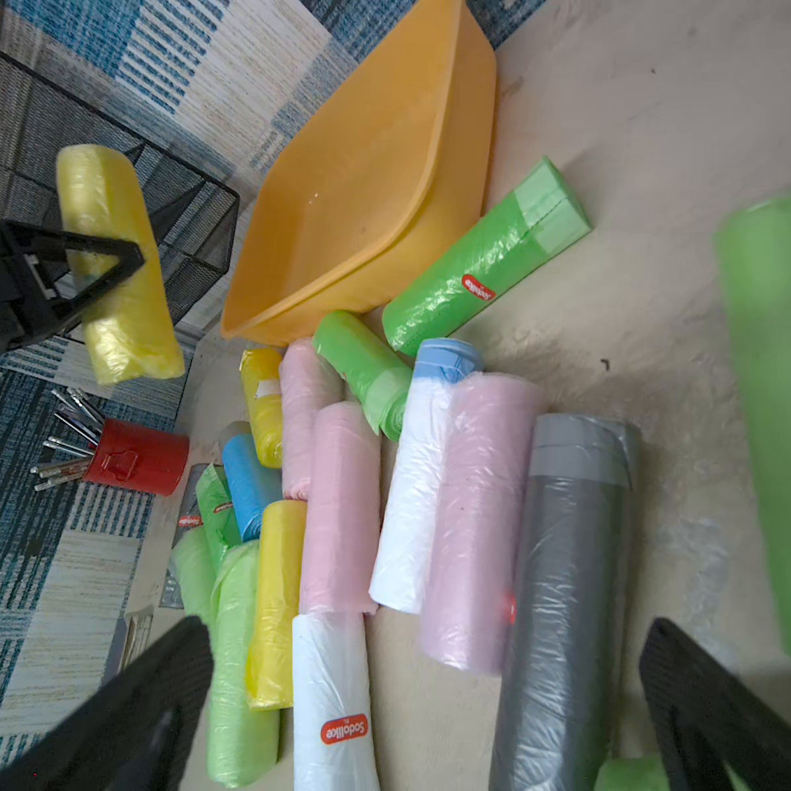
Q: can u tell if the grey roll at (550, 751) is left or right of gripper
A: right
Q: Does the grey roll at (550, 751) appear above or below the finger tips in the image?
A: below
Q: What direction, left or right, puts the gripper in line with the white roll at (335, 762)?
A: left
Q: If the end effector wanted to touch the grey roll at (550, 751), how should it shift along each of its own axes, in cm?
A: 4.5 right, then 9.6 down, then 3.0 forward
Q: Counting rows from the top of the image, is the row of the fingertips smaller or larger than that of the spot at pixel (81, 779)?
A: smaller
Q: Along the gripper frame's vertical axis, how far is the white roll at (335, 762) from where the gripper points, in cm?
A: 18.9 down
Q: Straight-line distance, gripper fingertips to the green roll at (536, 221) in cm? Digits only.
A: 22.2
